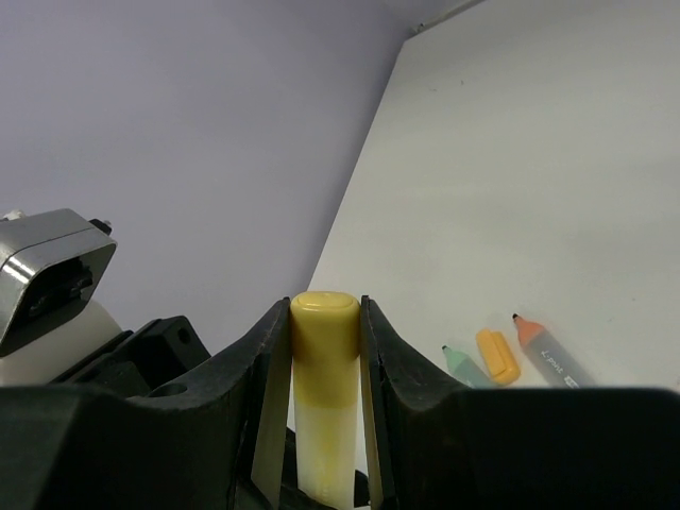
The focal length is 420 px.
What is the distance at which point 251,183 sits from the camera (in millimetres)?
615

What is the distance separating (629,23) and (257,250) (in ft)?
1.644

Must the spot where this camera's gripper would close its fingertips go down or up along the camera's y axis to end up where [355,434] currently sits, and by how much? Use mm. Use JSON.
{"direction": "down", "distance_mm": 49}

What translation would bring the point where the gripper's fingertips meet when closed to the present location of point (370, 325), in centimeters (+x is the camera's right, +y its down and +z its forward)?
(1.3, 0.0, -3.1)

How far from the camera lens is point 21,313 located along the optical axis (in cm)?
14.1

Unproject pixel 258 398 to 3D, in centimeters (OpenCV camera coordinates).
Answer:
(-1.6, 2.8, 8.3)

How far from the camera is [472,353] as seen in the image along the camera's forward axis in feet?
1.217

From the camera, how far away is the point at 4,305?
0.136m

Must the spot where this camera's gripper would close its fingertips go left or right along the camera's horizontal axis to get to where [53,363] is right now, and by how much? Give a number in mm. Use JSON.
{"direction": "left", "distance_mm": 100}

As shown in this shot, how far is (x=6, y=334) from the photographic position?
141mm

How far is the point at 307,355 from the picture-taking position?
0.139 m

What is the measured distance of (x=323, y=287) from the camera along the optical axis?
1.998 ft

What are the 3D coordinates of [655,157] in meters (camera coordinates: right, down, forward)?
(0.231, -0.074, 0.307)

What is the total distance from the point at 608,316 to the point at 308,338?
254mm

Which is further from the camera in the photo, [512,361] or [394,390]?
[512,361]

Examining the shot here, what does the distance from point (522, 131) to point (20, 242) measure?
420mm

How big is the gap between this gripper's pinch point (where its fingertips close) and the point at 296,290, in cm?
52.5

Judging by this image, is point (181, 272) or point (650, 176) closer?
point (650, 176)

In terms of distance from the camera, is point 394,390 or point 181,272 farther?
point 181,272

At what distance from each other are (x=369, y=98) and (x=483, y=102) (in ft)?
0.880

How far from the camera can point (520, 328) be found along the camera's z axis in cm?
33.9

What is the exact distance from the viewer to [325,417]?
0.492 feet

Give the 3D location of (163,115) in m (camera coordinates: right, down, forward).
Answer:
(-0.234, -0.187, 0.546)

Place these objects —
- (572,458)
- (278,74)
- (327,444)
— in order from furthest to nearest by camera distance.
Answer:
(278,74) > (327,444) > (572,458)

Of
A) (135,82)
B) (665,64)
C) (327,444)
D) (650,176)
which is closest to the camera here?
(327,444)

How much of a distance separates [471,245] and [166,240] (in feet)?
1.290

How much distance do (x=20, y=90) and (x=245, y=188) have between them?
0.914 feet
